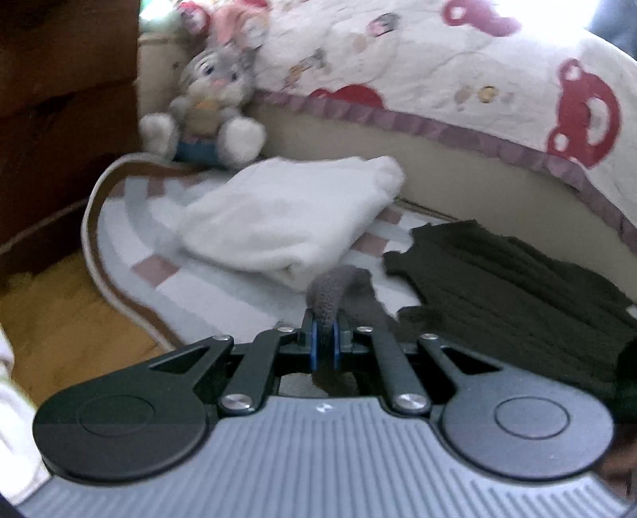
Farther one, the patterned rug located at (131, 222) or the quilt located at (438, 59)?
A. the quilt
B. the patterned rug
A.
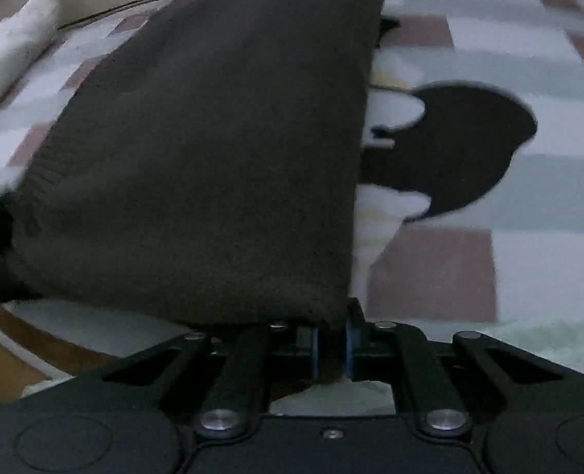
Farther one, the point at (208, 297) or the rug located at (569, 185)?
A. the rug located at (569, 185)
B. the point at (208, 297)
A.
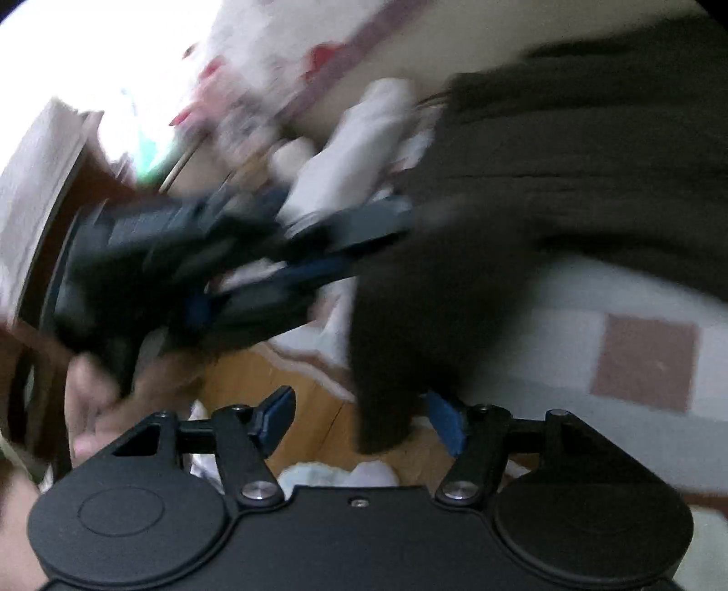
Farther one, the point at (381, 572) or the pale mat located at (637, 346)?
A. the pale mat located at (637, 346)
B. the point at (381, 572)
A.
